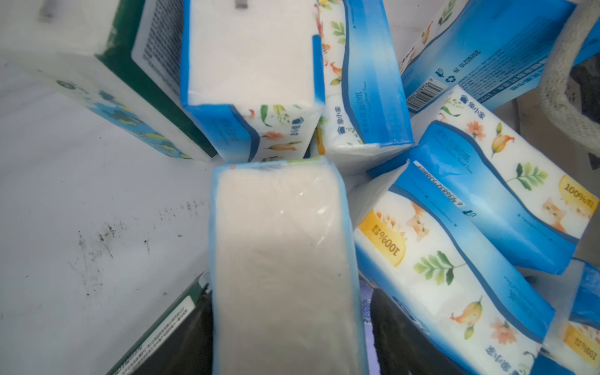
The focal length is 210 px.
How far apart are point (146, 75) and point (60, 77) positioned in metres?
0.033

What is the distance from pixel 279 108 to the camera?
0.096m

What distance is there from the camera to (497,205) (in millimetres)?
143

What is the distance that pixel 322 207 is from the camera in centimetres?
7.9

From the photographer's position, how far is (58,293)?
0.185 meters

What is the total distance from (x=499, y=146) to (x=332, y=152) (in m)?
0.122

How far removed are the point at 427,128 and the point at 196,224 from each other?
0.212 metres

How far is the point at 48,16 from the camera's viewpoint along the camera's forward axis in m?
0.078

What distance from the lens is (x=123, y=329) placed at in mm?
185

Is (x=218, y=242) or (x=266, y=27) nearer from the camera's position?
(x=218, y=242)

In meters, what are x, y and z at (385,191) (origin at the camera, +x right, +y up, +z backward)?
(0.056, -0.005, -0.133)

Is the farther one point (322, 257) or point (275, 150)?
point (275, 150)

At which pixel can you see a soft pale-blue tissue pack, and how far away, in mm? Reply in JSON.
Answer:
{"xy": [279, 260], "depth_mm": 74}

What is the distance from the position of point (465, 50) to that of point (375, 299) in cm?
19.0

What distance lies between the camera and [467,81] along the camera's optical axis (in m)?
0.187

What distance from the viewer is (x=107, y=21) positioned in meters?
0.082

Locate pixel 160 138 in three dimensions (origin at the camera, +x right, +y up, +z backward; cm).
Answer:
(-10.3, 3.1, -15.8)

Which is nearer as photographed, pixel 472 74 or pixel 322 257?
pixel 322 257
